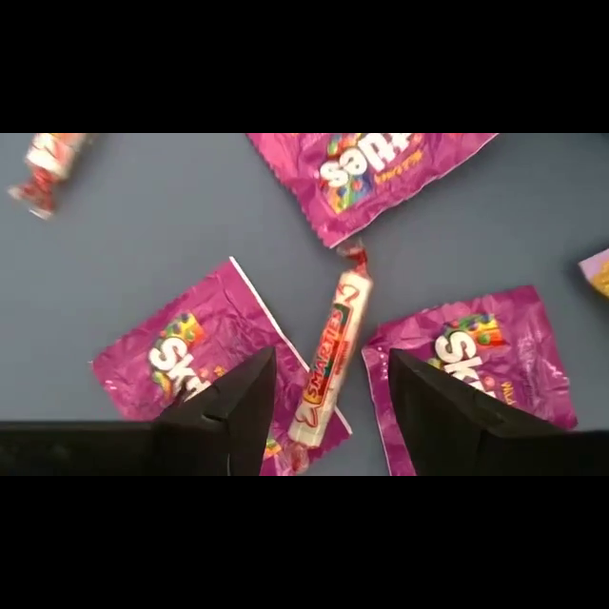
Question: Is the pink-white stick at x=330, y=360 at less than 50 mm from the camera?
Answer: No.

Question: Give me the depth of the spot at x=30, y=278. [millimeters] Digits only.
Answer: 129

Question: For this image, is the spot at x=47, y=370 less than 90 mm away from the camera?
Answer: No.

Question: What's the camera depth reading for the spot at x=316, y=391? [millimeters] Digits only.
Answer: 109

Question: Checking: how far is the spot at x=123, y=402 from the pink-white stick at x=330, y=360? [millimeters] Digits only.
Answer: 86

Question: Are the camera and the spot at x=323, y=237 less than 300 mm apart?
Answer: Yes.

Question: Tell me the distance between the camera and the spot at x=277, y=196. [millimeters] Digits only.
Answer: 124

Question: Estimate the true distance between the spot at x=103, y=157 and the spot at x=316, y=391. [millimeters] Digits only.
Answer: 131

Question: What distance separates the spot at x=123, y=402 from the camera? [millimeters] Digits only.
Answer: 124

